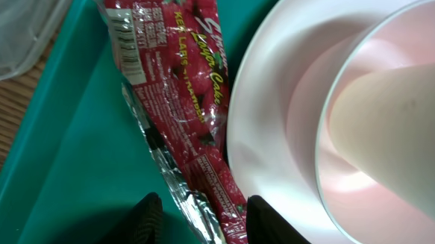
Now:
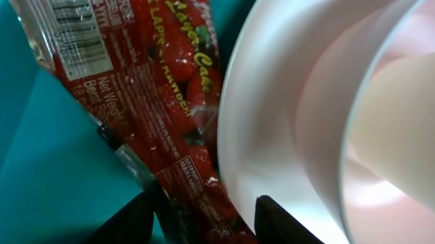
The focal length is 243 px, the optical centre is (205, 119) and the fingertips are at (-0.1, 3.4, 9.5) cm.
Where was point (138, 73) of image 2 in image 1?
[164, 86]
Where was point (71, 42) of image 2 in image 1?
[123, 56]
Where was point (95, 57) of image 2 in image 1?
[134, 71]
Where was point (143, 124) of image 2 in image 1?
[167, 128]
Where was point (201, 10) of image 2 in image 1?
[216, 40]
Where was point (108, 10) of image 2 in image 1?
[147, 35]
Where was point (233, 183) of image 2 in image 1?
[238, 168]
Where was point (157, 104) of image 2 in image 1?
[178, 112]
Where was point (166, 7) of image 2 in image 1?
[191, 36]
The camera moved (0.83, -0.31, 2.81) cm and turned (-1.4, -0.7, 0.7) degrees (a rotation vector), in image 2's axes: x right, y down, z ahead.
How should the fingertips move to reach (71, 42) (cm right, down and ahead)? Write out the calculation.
Same point in image 1: (123, 56)
Lens distortion: small
With the camera's turn undone = (123, 56) rotated by (1.4, 0.7, -0.7) degrees = (125, 51)
Disparity in x = 125 - 71 = 54 px
Pixels from centre = 125 - 205 = -80 px
Depth = (focal length * move right - pixels from centre * move ahead) / disparity = (243 * 0.83 - (-80) * 2.81) / 54 = (201.69 - (-224.8)) / 54 = 426.49 / 54 = 7.9 cm
Right of the camera = (x - centre x) * depth / focal length = (71 - 205) * 7.9 / 243 = -4.4 cm
Down from the camera = (y - centre y) * depth / focal length = (42 - 119) * 7.9 / 243 = -2.5 cm
Offset = (right, down, depth) - fingertips = (-4.4, -2.5, 7.9) - (-0.1, 3.4, 9.5) = (-4.3, -5.9, -1.6) cm
If I closed now, would that point be between the fingertips? no
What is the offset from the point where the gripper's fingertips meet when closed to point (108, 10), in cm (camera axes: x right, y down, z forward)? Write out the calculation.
Same point in image 1: (147, 35)
Lens distortion: small
With the camera's turn undone = (147, 35) rotated by (1.4, 0.7, -0.7) degrees = (149, 29)
Disparity in x = 149 - 108 = 41 px
Pixels from centre = 149 - 205 = -56 px
Depth = (focal length * move right - pixels from centre * move ahead) / disparity = (243 * 0.83 - (-56) * 2.81) / 41 = (201.69 - (-157.36)) / 41 = 359.05 / 41 = 8.8 cm
Right of the camera = (x - centre x) * depth / focal length = (108 - 205) * 8.8 / 243 = -3.5 cm
Down from the camera = (y - centre y) * depth / focal length = (10 - 119) * 8.8 / 243 = -3.9 cm
Offset = (right, down, depth) - fingertips = (-3.5, -3.9, 8.8) - (-0.1, 3.4, 9.5) = (-3.4, -7.3, -0.7) cm
If I closed now, would that point be between the fingertips? no
